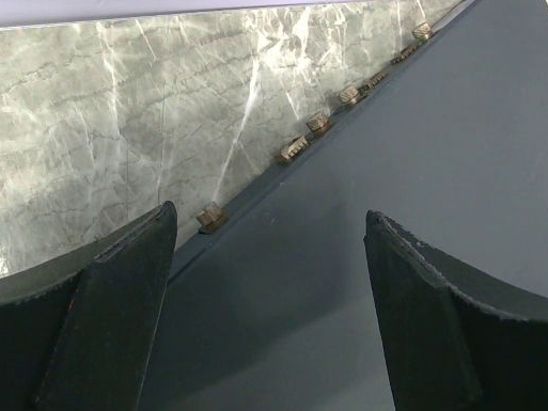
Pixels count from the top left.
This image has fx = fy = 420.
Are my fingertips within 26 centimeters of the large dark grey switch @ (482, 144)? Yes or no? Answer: Yes
